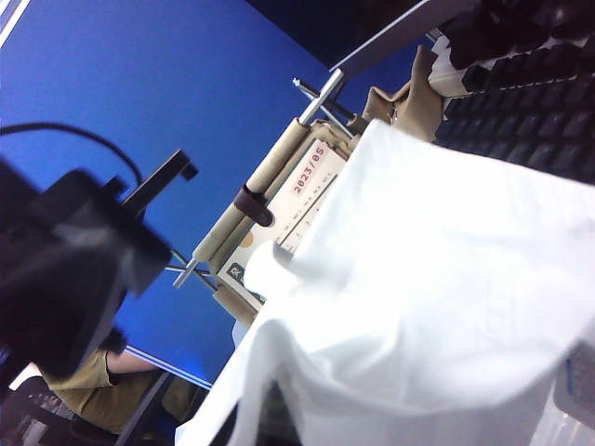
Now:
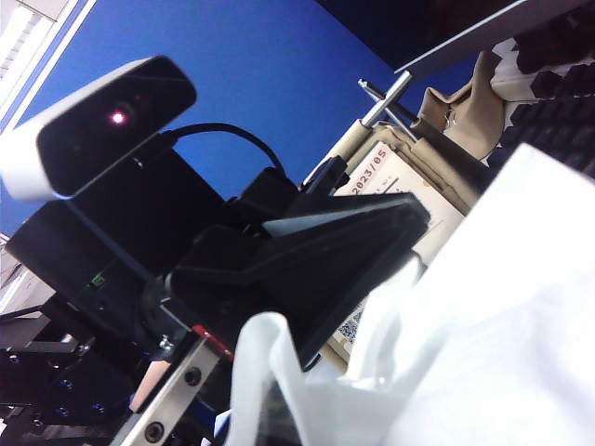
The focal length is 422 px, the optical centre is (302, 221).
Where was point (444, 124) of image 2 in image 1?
[389, 122]
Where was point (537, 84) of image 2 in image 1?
[468, 78]
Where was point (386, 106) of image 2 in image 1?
[321, 104]
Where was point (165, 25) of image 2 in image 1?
[101, 31]
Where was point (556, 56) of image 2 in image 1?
[483, 51]
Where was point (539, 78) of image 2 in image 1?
[469, 73]
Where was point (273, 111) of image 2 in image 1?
[220, 114]
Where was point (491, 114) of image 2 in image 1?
[430, 110]
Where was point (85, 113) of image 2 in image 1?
moved
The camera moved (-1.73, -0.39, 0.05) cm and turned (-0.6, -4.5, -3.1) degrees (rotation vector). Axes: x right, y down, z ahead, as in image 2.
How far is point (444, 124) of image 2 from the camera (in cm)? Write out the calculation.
Match in image 1: (389, 122)
Lens distortion: small
Without the rotation = (389, 122) rotated by (0.6, 4.5, 3.1) degrees = (430, 121)
Disparity in x = 430 − 444 = -14 px
Pixels from centre = 430 − 302 = 128 px
Depth = (focal length × move right − pixels from centre × move ahead) ÷ disparity = (422 × (-1.73) − 128 × 0.05) ÷ (-14) = (-730.06 − 6.4) ÷ (-14) = -736.46 ÷ (-14) = 52.6 cm
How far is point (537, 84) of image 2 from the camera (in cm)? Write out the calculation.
Match in image 1: (468, 78)
Lens distortion: small
Without the rotation = (468, 78) rotated by (0.6, 4.5, 3.1) degrees = (516, 78)
Disparity in x = 516 − 537 = -21 px
Pixels from centre = 516 − 302 = 214 px
Depth = (focal length × move right − pixels from centre × move ahead) ÷ disparity = (422 × (-1.73) − 214 × 0.05) ÷ (-21) = (-730.06 − 10.7) ÷ (-21) = -740.76 ÷ (-21) = 35.3 cm
